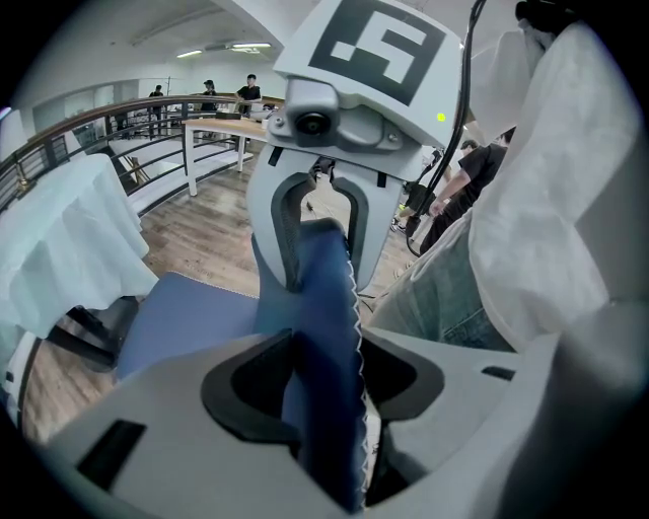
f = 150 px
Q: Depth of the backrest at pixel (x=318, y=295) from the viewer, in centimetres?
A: 10.4
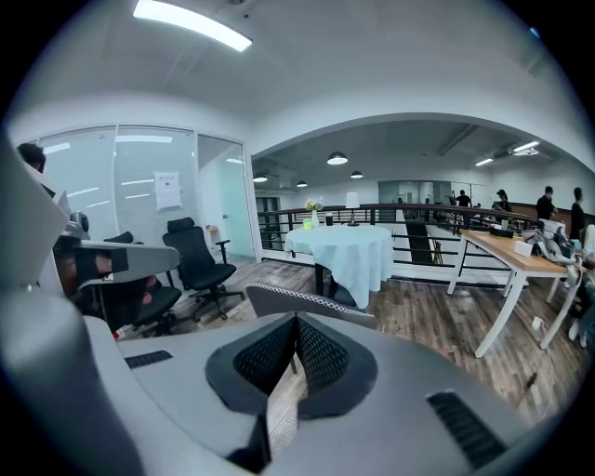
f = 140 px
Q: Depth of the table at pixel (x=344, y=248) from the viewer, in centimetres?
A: 87.9
